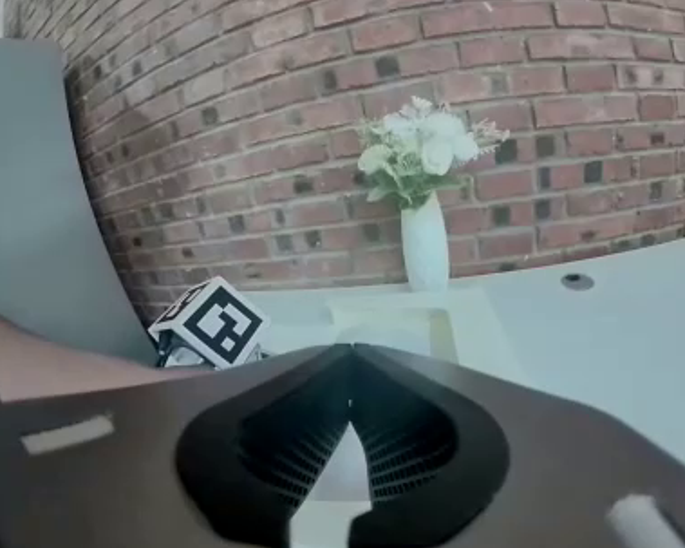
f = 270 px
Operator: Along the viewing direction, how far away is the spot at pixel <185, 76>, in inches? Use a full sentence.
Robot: The spot at pixel <185, 76> is at a depth of 16.8 inches.
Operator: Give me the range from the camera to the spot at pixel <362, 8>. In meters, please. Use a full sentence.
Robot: The distance between the lens and the spot at pixel <362, 8> is 0.316 meters.
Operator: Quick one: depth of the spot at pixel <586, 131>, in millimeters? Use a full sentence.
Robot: The estimated depth of the spot at pixel <586, 131> from the camera is 333 millimeters.
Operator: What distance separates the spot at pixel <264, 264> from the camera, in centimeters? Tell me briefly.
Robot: The spot at pixel <264, 264> sits 60.7 centimeters from the camera.
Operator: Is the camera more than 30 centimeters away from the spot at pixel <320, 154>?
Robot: Yes.
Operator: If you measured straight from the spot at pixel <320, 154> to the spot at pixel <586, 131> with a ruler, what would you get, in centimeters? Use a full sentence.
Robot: In the real scene, the spot at pixel <320, 154> and the spot at pixel <586, 131> are separated by 49.3 centimeters, point to point.
